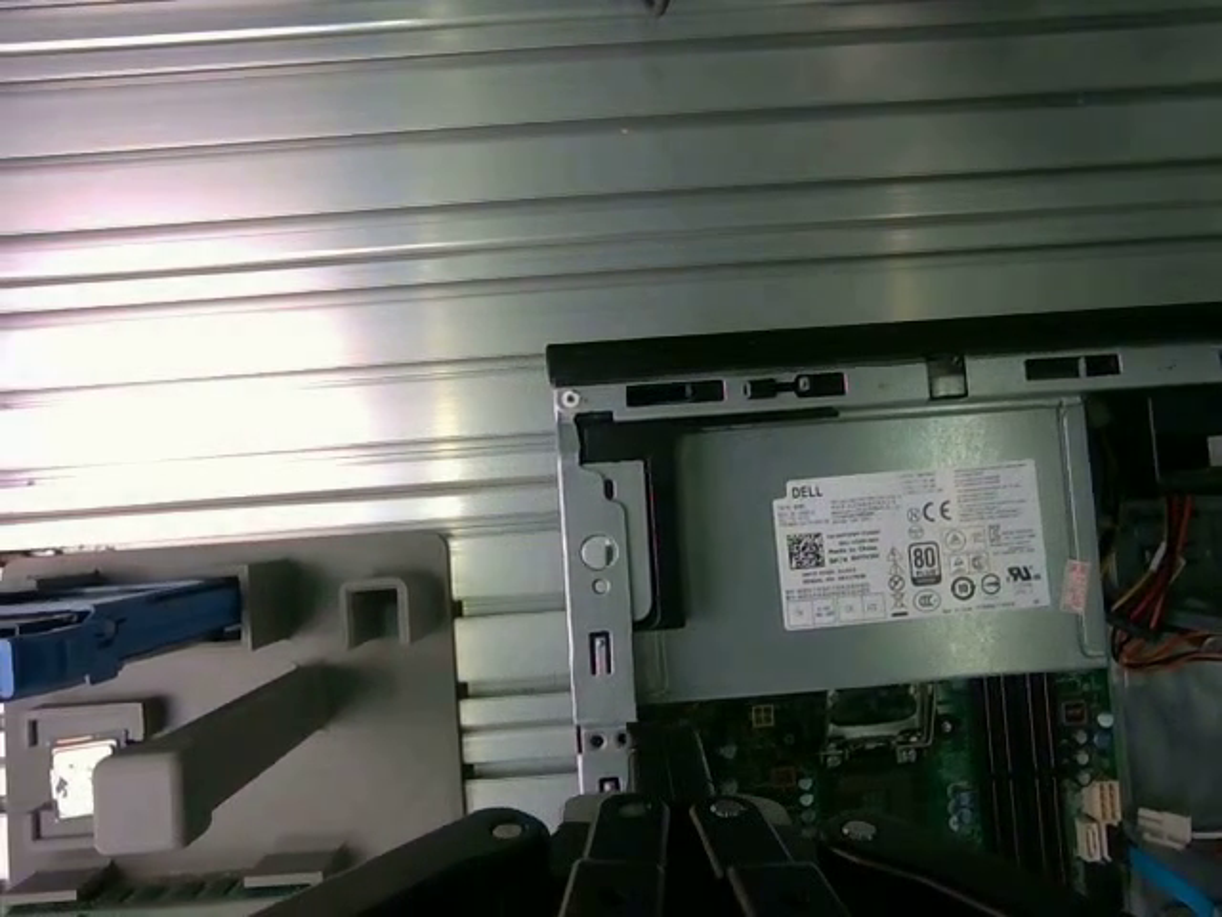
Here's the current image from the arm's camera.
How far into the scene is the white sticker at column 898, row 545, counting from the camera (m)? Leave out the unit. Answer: 0.216
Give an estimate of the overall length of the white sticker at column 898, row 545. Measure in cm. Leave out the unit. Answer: 7.7
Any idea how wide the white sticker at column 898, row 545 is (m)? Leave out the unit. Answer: 0.042
